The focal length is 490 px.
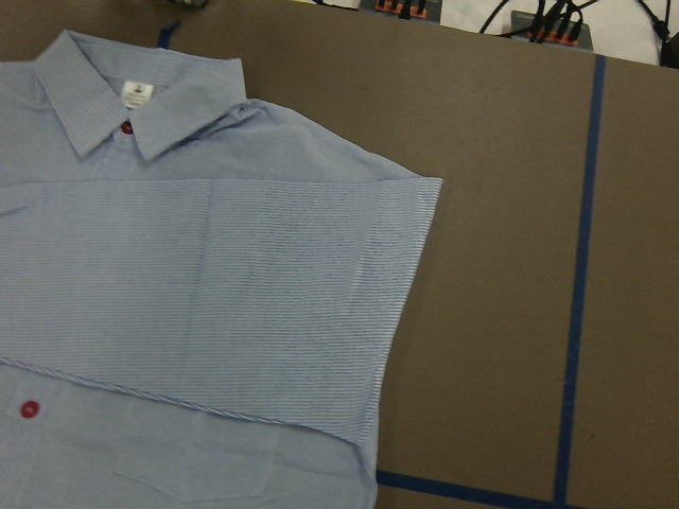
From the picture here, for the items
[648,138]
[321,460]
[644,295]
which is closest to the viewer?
[321,460]

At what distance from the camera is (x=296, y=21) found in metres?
0.457

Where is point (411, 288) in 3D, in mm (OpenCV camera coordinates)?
(57, 30, 401)

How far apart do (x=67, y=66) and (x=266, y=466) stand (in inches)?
15.08

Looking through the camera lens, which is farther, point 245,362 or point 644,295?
point 644,295

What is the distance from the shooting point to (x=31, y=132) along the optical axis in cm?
42.1

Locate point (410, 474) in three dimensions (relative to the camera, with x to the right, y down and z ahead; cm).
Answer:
(5.2, 16.6, 36.8)

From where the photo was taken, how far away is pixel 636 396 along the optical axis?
15.26 inches

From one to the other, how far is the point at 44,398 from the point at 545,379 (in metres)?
0.384

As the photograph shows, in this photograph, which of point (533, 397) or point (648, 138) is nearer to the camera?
point (533, 397)

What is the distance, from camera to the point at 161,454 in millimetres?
361

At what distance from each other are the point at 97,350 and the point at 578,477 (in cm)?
37.9

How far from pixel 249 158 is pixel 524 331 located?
0.888 ft

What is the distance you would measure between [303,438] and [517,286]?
21.0cm

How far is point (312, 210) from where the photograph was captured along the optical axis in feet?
1.361

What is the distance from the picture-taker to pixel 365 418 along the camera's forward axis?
14.77 inches

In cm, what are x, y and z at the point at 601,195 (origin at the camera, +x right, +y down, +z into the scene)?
(22.7, -5.0, 42.7)

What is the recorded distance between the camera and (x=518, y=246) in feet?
1.357

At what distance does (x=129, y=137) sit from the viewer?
0.424 m

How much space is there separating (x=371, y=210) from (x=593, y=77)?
0.247 metres

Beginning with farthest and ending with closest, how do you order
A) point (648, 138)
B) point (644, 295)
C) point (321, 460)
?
point (648, 138)
point (644, 295)
point (321, 460)

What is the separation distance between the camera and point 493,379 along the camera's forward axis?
387mm

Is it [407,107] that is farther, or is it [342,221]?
[407,107]
